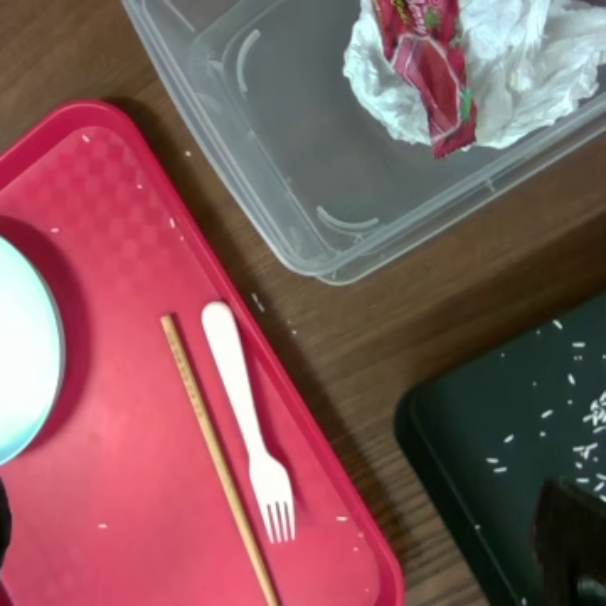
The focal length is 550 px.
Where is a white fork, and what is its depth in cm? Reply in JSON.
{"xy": [268, 477], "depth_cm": 35.6}
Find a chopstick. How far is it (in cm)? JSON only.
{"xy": [167, 318], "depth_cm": 37.2}
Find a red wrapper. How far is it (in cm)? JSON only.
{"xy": [406, 41], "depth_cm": 29.8}
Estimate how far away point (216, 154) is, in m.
0.267
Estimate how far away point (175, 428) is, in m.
0.377
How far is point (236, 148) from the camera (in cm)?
34.6
